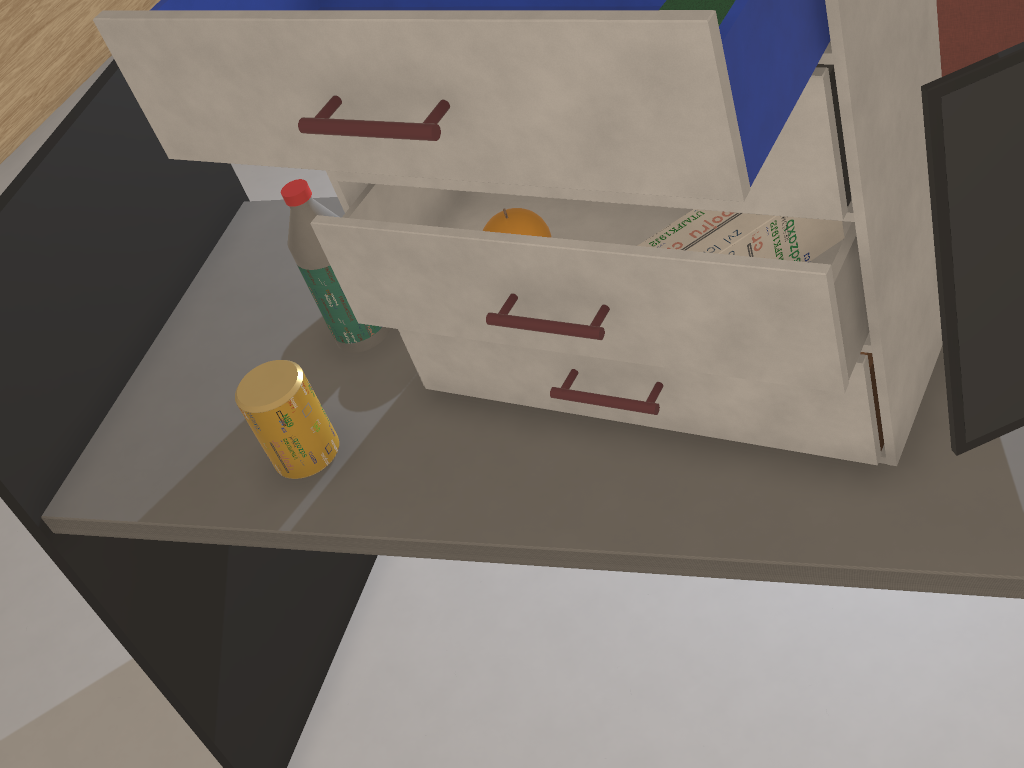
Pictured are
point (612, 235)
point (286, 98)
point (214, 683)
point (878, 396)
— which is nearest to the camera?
point (286, 98)

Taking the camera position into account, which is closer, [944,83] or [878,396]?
[944,83]

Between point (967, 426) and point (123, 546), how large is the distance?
998mm

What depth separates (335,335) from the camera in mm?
1520

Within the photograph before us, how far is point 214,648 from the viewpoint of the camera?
5.828 feet

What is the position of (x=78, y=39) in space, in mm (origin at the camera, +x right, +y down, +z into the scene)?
(-1213, -964, 3749)

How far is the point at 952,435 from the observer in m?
1.085

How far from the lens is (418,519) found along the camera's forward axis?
4.314 feet

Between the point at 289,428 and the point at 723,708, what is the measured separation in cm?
79.4

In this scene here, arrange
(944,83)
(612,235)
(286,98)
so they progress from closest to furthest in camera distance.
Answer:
(944,83) → (286,98) → (612,235)

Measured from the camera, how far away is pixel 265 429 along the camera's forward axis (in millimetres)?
1349

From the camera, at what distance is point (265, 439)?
4.472 feet

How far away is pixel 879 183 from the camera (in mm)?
1027

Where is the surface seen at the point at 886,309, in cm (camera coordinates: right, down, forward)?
(30.6, -6.1, 109.5)

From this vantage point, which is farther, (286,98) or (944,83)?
(286,98)

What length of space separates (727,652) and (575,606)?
24.8 centimetres

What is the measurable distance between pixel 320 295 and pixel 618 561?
473 mm

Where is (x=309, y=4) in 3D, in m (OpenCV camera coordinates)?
(-0.177, -0.332, 1.173)

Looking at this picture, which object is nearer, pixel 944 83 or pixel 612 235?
pixel 944 83

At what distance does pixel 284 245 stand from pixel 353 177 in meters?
0.517

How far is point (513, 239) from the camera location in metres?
1.125

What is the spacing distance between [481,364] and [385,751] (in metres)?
0.797

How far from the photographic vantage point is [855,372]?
111.7 centimetres
